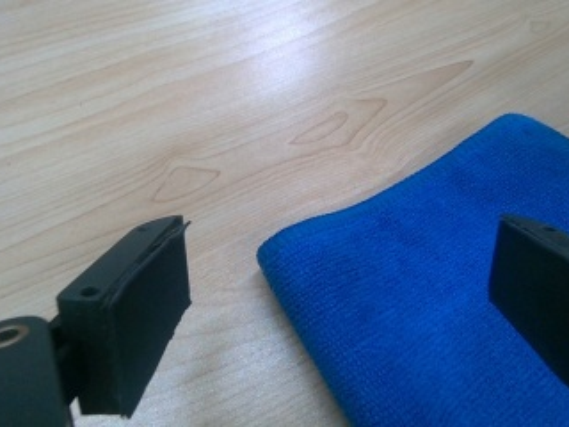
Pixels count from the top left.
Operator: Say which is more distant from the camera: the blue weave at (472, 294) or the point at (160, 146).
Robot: The point at (160, 146).
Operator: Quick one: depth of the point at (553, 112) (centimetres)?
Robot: 21.3cm.
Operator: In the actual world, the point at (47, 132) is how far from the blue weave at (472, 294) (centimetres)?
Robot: 19.6cm.
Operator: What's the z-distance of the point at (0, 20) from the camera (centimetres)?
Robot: 21.7cm.
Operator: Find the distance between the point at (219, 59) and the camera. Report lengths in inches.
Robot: 8.4in.
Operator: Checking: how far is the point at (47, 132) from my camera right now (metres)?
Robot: 0.180m.
